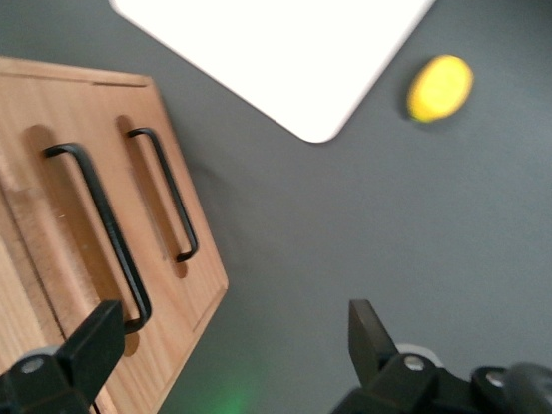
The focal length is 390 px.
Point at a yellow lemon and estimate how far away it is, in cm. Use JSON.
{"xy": [441, 87], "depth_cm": 45.5}
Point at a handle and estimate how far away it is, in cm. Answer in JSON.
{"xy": [133, 324], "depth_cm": 32.0}
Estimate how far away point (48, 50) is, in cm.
59.2
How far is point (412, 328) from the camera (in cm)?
56.1
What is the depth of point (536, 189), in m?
0.490
